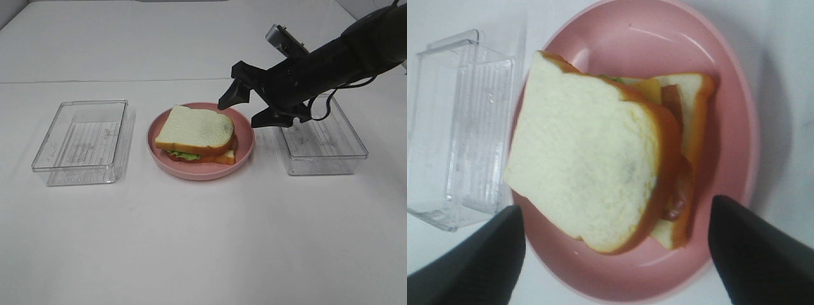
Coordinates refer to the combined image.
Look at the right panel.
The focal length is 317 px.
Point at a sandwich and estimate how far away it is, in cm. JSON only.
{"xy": [591, 171], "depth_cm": 19.1}
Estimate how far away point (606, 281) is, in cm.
22.1
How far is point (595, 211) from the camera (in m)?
0.19
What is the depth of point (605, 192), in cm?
18.4
